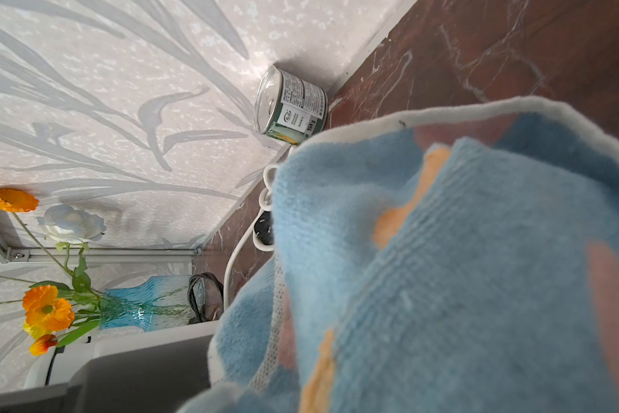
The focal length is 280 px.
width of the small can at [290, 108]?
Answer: 90 millimeters
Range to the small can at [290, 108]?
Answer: 309 millimeters
